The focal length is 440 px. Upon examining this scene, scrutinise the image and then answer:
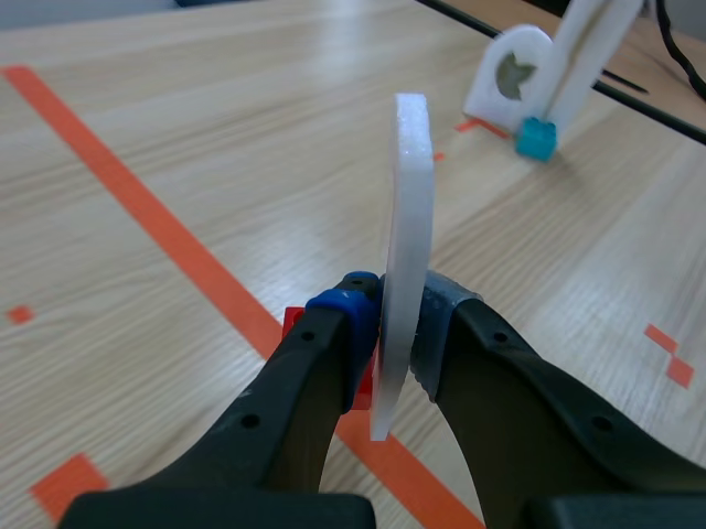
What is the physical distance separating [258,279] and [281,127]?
0.531ft

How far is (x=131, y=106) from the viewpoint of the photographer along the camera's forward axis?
0.33 metres

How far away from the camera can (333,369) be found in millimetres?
115

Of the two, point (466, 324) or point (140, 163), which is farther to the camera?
point (140, 163)

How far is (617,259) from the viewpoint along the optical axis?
0.32 meters

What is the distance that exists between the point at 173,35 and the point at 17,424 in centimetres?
38.8

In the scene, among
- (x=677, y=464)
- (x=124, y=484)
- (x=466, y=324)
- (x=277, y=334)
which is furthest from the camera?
(x=277, y=334)

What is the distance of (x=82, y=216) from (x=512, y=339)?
9.91 inches

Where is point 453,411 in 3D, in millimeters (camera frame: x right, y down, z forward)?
(28, 40, 126)

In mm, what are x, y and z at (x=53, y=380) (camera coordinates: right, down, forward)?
(-134, 47, 189)

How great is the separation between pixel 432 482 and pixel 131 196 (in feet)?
0.78

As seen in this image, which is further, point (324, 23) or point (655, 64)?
point (655, 64)

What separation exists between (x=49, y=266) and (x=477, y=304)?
0.22 metres

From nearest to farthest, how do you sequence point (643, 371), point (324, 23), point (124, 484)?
point (124, 484)
point (643, 371)
point (324, 23)

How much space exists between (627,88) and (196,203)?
57.2 cm

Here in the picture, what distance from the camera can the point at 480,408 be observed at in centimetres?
11.1

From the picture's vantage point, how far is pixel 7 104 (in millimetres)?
307

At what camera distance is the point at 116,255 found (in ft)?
0.79

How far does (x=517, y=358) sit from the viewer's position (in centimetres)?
9.9

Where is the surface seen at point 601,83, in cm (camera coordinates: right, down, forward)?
(31.7, -24.7, 55.7)

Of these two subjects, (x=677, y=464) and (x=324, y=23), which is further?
(x=324, y=23)

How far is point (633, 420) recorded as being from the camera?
23.3 centimetres

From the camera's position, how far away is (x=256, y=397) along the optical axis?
0.09 meters
